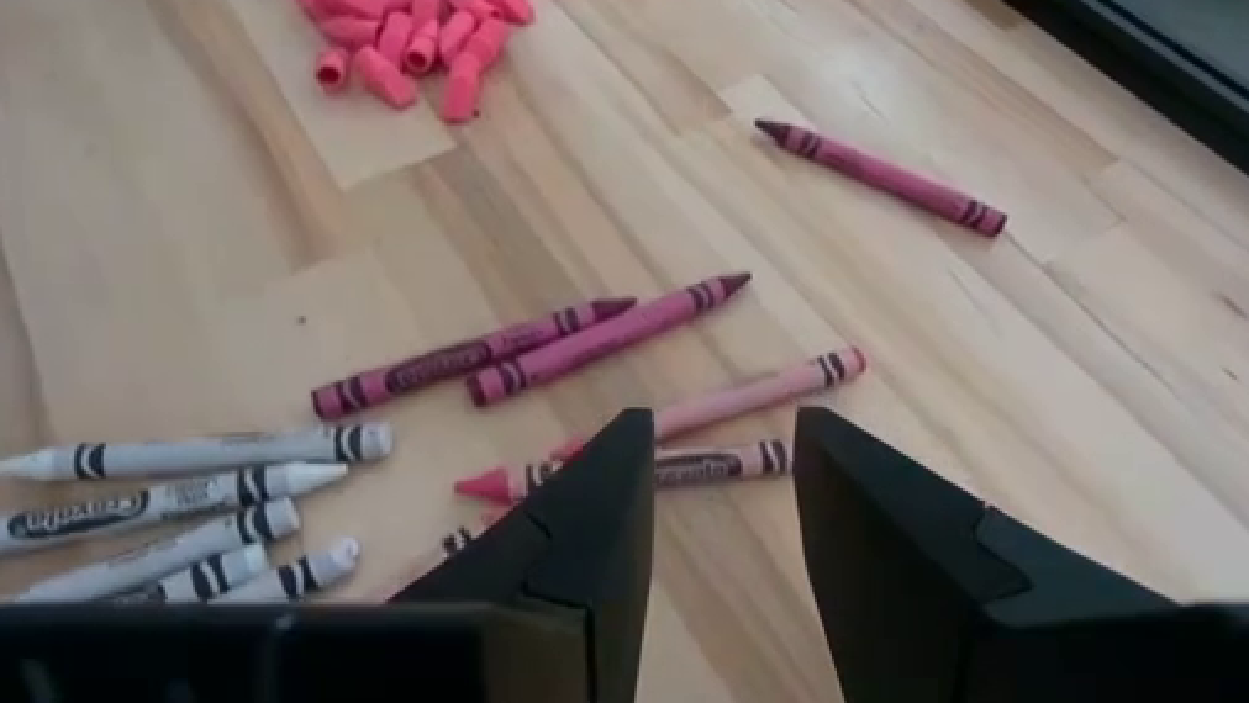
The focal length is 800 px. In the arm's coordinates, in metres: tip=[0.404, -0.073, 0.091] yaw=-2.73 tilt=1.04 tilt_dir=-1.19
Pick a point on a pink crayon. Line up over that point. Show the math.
Pink crayon: pixel (798, 383)
Spot straight below the gripper: (681, 637)
Offset right in the picture ≈ 0.033 m
Offset up in the picture ≈ 0.068 m
Picture right, in the arm's axes = (cos(yaw), sin(yaw)) = (cos(-2.73), sin(-2.73)) = (-0.916, -0.400)
Picture up, in the arm's axes = (-sin(yaw), cos(yaw)) = (0.400, -0.916)
Move = offset right * picture right + offset up * picture up = 0.033 * (-0.916, -0.400) + 0.068 * (0.400, -0.916) = (-0.003, -0.075) m
Goal = tip + move = (0.404, -0.073) + (-0.003, -0.075) = (0.401, -0.148) m
Length of the move = sqrt((-0.003)^2 + (-0.075)^2) = 0.075 m
Already lined up (within 0.02 m)? 0.075 >= 0.02, so no
